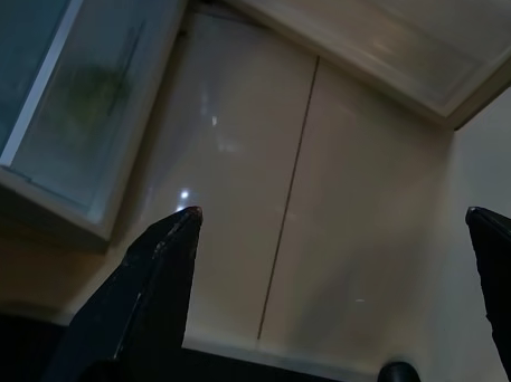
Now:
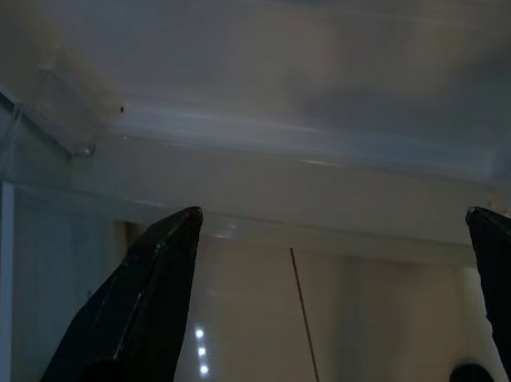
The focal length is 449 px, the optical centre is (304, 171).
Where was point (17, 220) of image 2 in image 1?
out of view
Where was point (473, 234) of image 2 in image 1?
on the gripper
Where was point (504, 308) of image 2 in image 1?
on the gripper
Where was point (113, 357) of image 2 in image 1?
on the gripper
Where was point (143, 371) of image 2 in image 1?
on the gripper
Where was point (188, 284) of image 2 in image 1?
on the gripper
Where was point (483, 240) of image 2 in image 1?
on the gripper
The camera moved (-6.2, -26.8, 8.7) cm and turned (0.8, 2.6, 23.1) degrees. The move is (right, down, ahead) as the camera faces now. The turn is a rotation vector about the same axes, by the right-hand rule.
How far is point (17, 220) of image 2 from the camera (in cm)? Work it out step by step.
Match in image 1: out of view, so can't triangulate
Depth by eye ≈ 41.9 cm
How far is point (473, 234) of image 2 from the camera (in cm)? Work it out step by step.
Match in image 1: it moves with the camera, so can't triangulate
Depth by eye ≈ 11.1 cm
